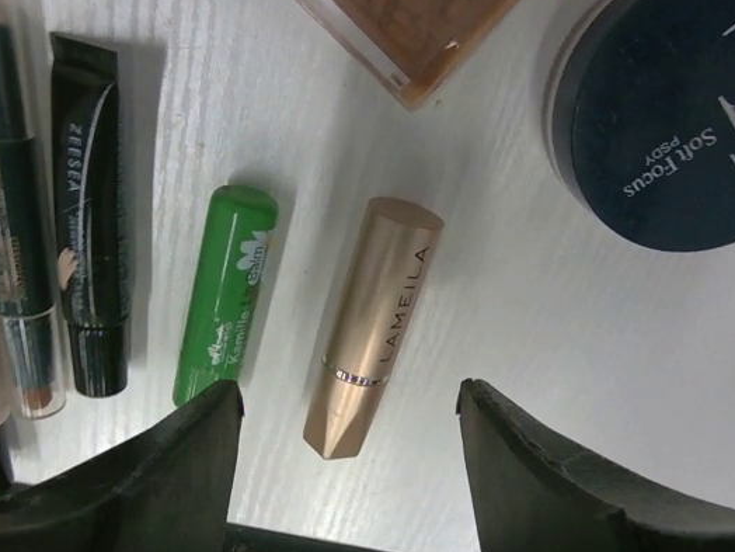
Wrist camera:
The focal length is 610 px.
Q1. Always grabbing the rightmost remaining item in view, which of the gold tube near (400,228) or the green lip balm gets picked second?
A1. The green lip balm.

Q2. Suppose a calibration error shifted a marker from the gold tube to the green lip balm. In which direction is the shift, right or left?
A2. Left.

